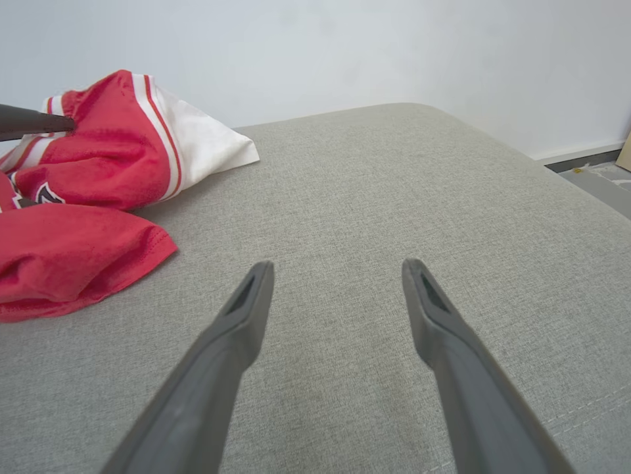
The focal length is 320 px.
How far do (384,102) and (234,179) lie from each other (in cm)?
49.6

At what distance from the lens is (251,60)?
0.623 meters

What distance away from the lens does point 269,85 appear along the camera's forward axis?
650 millimetres

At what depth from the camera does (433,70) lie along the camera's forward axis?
690 millimetres

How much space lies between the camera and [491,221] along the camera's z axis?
250mm

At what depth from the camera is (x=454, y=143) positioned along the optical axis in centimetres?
37.4

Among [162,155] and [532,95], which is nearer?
[162,155]

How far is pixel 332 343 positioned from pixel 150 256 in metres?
0.145

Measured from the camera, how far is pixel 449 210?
0.863 ft

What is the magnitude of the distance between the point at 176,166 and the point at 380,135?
24.0 centimetres

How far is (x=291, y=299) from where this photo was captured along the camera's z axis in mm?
212

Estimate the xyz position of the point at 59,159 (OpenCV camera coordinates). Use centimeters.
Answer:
(-18.2, -5.5, 24.9)

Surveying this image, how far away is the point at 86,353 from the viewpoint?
0.654 feet

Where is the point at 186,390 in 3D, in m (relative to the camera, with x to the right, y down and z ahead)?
(-0.026, 0.031, 0.066)

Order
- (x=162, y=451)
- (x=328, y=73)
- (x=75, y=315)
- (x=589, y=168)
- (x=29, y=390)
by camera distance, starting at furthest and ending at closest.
(x=589, y=168) → (x=328, y=73) → (x=75, y=315) → (x=29, y=390) → (x=162, y=451)

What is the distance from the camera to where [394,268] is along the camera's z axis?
0.222 metres

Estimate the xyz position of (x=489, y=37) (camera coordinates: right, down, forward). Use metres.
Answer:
(0.365, -0.420, 0.667)

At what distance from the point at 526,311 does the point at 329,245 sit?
141mm

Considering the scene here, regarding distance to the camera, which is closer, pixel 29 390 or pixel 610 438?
pixel 610 438

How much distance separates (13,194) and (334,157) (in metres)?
0.259

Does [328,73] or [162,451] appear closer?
[162,451]

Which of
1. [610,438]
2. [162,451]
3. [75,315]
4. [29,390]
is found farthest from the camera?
[75,315]

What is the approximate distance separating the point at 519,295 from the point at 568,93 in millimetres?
854
